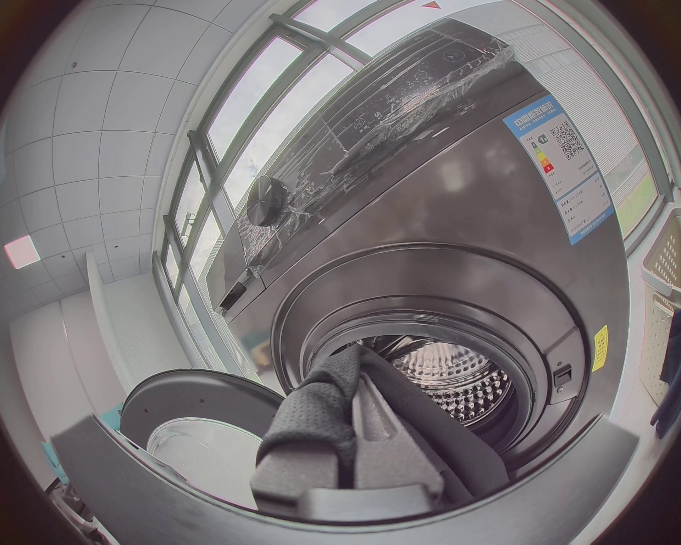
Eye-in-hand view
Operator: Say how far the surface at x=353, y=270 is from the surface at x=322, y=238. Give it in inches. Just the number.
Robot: 1.8
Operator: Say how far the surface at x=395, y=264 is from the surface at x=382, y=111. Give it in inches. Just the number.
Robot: 5.2
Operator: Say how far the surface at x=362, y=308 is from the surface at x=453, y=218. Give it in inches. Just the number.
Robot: 4.9
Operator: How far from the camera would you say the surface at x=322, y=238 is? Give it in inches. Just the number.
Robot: 7.3
